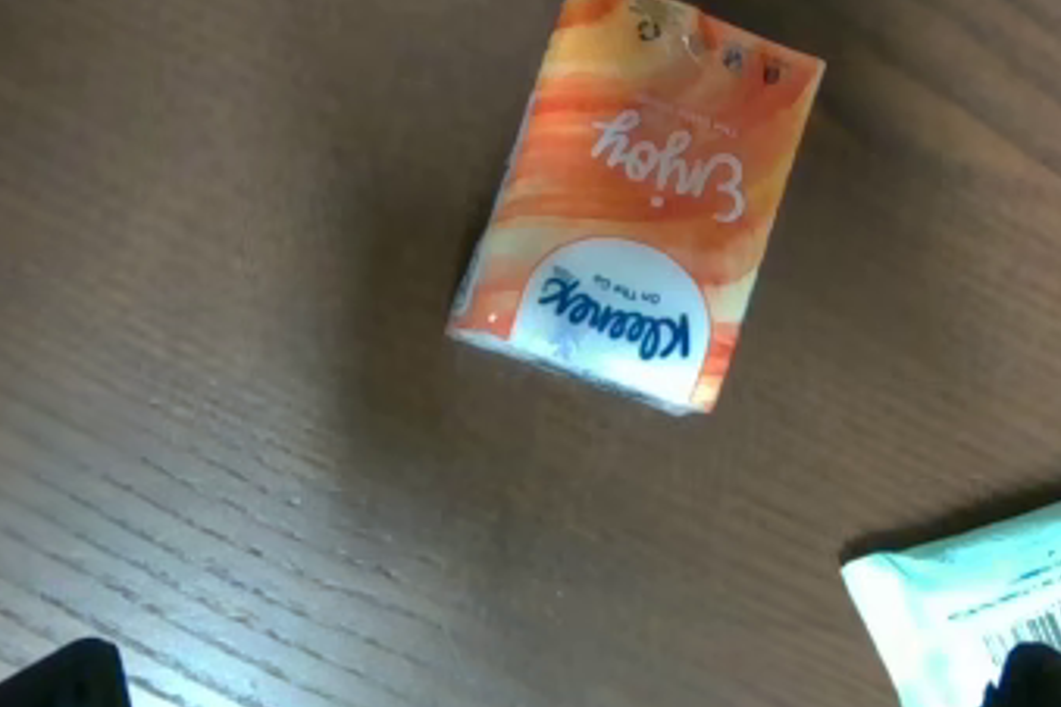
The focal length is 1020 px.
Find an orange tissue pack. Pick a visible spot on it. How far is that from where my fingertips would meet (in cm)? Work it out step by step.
Where the fingertips would meet: pixel (537, 701), depth ≈ 9.5 cm
Orange tissue pack: pixel (608, 283), depth ≈ 19.0 cm
Ahead = object depth - fingertip depth = 19.0 - 9.5 = 9.5 cm
Right of the fingertips ≈ 1.2 cm
Down from the fingertips ≈ -4.5 cm
Straight-line distance = √(ahead² + right² + down²) = √(9.5² + 1.2² + (-4.5)²) = 10.6 cm
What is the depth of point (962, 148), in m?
0.232
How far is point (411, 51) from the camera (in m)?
0.216
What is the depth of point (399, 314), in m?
0.213
